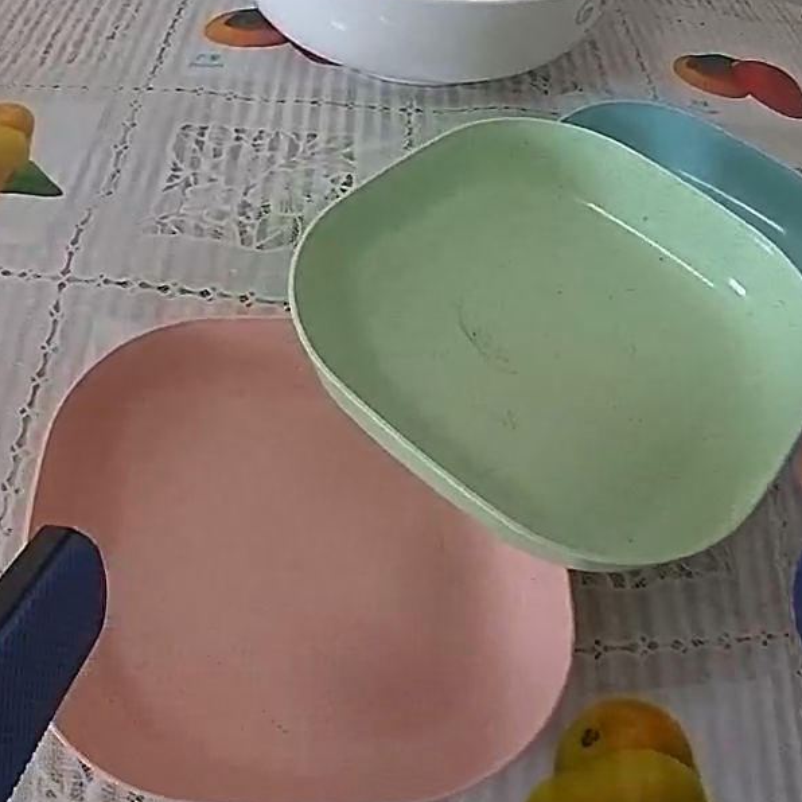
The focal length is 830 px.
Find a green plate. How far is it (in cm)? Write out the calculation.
Position in the image: (551, 326)
Opposite edges: (360, 184), (767, 487)
Size in the image = √((767 − 360)² + (487 − 184)²) = 507 px
True size ≈ 14.4 cm
Distance from the camera = focal length × true size / size in the image = 830 × 14.4 / 507 = 23.6 cm
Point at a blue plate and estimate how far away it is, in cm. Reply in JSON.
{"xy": [746, 180], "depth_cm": 33.3}
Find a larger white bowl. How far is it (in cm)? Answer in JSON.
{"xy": [424, 41], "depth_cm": 32.8}
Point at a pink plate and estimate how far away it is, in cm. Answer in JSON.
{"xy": [319, 635], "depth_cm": 21.0}
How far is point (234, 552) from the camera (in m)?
0.221
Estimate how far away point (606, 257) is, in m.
0.271
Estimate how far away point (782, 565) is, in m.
0.247
